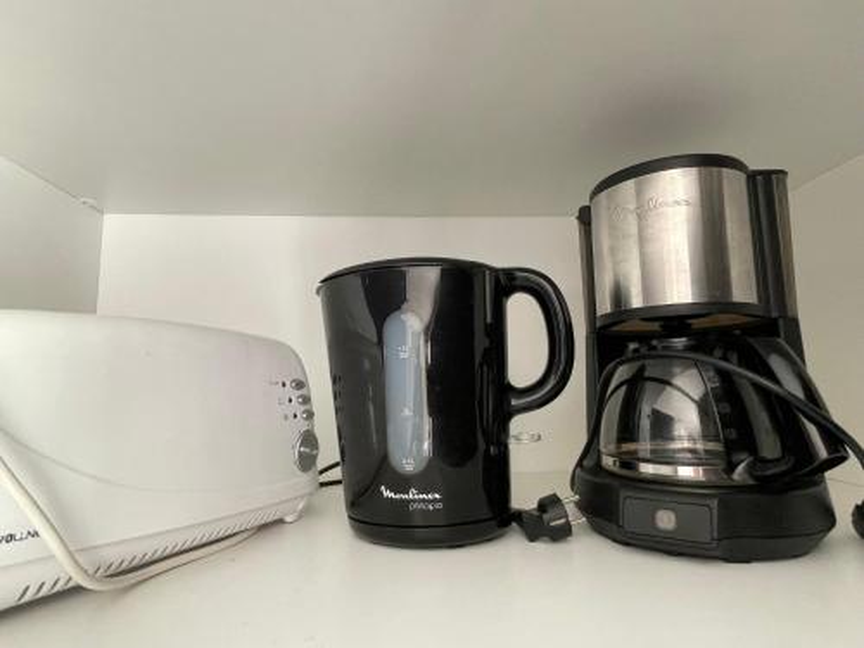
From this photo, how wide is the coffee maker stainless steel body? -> ~0.176 m
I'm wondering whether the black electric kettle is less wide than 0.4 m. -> yes
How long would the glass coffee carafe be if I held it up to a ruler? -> ~0.188 m
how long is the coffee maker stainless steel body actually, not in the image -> ~0.329 m
